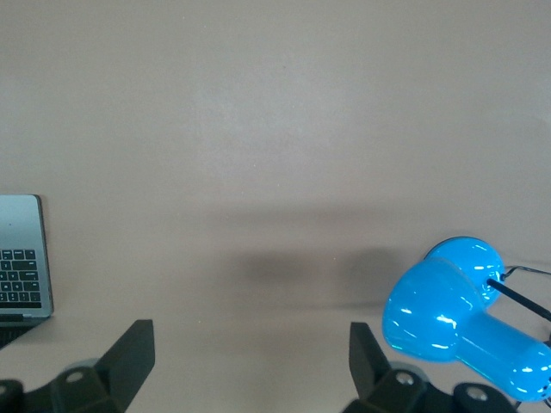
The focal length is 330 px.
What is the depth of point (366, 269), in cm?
55.9
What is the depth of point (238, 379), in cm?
58.9
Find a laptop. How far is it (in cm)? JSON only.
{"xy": [26, 287], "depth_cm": 55.6}
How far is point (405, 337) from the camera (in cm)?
33.9
